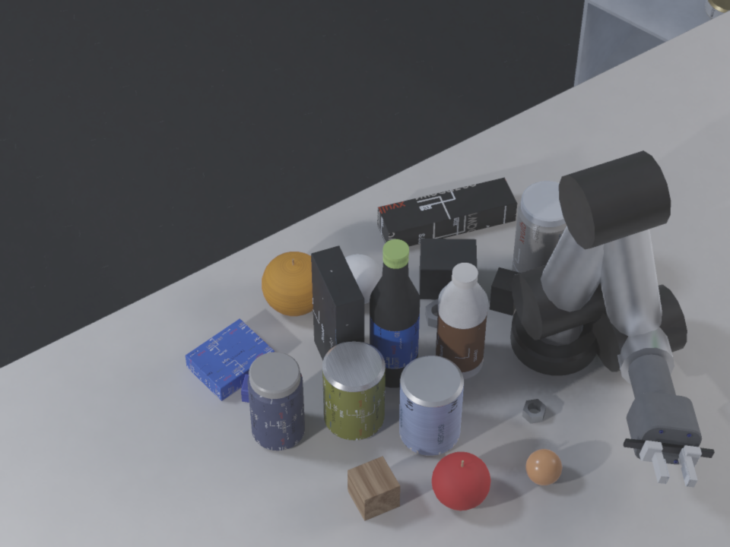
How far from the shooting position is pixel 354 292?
2.095m

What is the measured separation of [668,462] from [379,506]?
33.9cm

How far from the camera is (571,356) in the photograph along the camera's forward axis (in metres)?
2.209

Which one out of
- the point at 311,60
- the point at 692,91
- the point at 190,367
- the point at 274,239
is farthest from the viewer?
the point at 311,60

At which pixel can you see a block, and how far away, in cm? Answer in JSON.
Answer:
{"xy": [373, 488], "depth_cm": 207.6}

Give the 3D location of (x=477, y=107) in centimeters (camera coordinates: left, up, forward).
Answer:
(-23.6, 34.7, 375.5)

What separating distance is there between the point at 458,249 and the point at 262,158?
1.432 m

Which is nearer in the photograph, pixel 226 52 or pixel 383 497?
pixel 383 497

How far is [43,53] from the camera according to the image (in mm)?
3857

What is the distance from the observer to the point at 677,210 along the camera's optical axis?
240.7 cm

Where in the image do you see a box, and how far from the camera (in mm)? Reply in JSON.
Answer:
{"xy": [335, 301], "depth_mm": 2087}

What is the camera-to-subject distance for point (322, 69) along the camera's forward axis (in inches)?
150.65

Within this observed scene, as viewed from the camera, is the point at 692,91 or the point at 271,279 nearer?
the point at 271,279

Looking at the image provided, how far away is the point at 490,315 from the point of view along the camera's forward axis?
229.4cm

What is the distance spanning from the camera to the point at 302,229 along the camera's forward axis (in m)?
2.385

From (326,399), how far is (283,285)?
0.180 m

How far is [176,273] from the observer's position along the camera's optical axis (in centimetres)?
347.1

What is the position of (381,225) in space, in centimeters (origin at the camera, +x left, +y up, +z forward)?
(-2.2, 6.4, 236.5)

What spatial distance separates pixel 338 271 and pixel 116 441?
34.3cm
